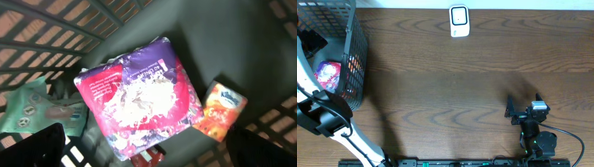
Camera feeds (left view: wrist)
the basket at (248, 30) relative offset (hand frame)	Right 5.9 in, up 0.7 in, forward 6.9 in.
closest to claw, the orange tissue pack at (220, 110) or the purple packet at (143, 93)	The purple packet.
